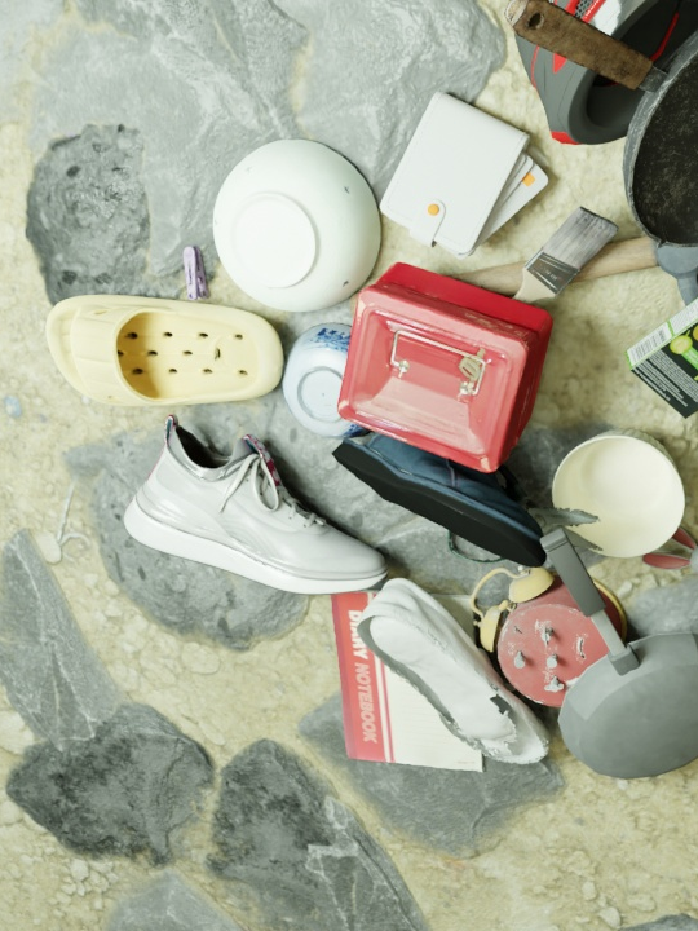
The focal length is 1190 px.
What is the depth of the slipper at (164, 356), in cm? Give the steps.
Opposite edges: (49, 350), (284, 350)
Physical span across the line of sight ≈ 22.2 cm
Span in the image = 284 - 49 = 235 px
Distance = focal length * physical span / span in the image = 1190 * 22.2 / 235 = 112.4 cm
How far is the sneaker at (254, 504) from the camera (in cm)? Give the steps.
Opposite edges: (135, 493), (385, 572)
Physical span across the line of sight ≈ 25.5 cm
Span in the image = sqrt((385 - 135)^2 + (572 - 493)^2) = 262 px
Distance = focal length * physical span / span in the image = 1190 * 25.5 / 262 = 115.8 cm
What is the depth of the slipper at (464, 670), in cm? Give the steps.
Opposite edges: (376, 592), (540, 761)
Physical span across the line of sight ≈ 23.0 cm
Span in the image = sqrt((540 - 376)^2 + (761 - 592)^2) = 235 px
Distance = focal length * physical span / span in the image = 1190 * 23.0 / 235 = 116.5 cm
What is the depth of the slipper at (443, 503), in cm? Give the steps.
Opposite edges: (340, 442), (543, 532)
Physical span across the line of sight ≈ 19.6 cm
Span in the image = sqrt((543 - 340)^2 + (532 - 442)^2) = 222 px
Distance = focal length * physical span / span in the image = 1190 * 19.6 / 222 = 105.1 cm
